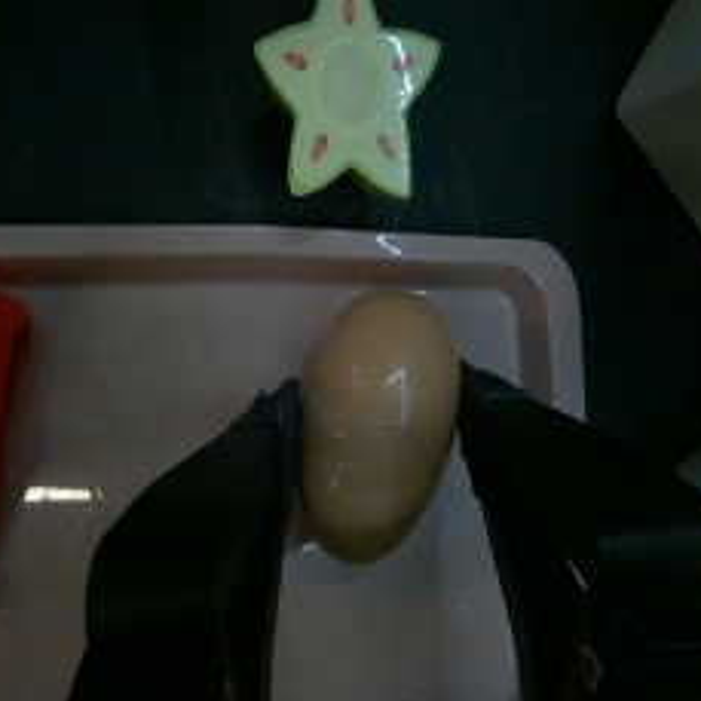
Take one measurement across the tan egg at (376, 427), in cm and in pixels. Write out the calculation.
Actual span ≈ 3.9 cm
Edges: (304, 427), (454, 427)
Span in pixels = 454 − 304 = 150 px
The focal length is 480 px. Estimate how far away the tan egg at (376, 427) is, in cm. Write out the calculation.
Distance from the camera = focal length × actual span ÷ span in pixels = 480 × 3.9 ÷ 150 = 12.5 cm
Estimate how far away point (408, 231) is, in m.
0.153
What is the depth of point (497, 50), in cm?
15.9
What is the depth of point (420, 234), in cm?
14.6
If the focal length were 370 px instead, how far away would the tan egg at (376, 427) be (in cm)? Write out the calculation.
Distance from the camera = focal length × actual span ÷ span in pixels = 370 × 3.9 ÷ 150 = 9.6 cm
